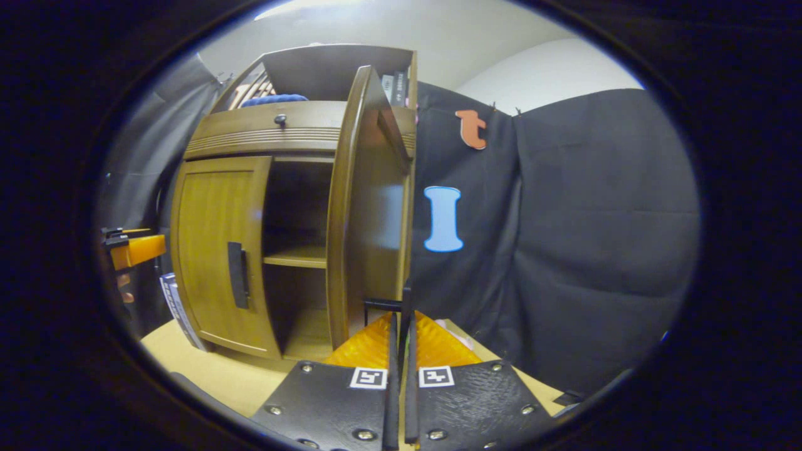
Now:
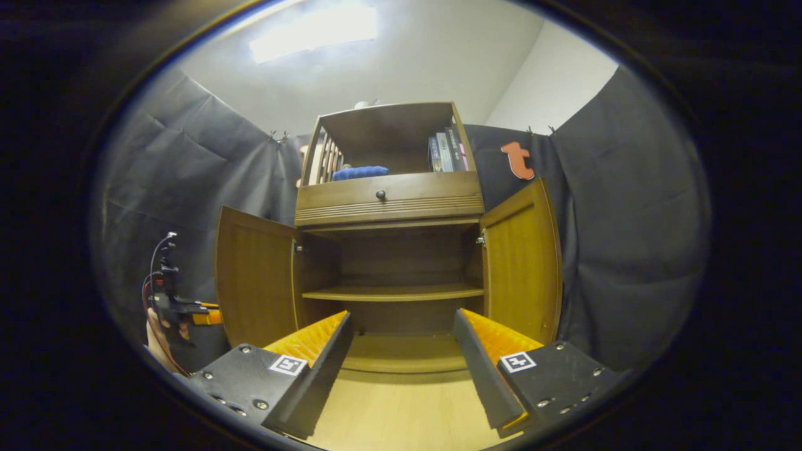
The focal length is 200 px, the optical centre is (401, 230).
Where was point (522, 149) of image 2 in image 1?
[479, 119]
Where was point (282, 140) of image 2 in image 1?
[225, 81]
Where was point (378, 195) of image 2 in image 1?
[278, 121]
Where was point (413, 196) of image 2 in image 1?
[321, 124]
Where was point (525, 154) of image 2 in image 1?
[481, 124]
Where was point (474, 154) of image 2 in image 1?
[422, 109]
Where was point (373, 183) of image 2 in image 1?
[278, 109]
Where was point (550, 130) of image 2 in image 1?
[516, 111]
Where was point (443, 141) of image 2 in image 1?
[388, 82]
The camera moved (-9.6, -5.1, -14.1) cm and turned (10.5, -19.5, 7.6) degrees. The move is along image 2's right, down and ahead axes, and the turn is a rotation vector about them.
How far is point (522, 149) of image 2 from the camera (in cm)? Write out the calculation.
Match in image 1: (479, 119)
Lens distortion: too large to triangulate
Estimated depth ≈ 100.1 cm
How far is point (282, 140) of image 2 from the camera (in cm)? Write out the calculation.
Match in image 1: (225, 81)
Lens distortion: too large to triangulate
Estimated depth ≈ 103.7 cm
